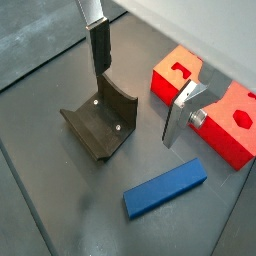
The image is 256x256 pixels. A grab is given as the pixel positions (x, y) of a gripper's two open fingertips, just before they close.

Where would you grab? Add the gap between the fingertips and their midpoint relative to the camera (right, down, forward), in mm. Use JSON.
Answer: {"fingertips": [[157, 171], [172, 208]], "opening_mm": 55, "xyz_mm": [72, 83, 282]}

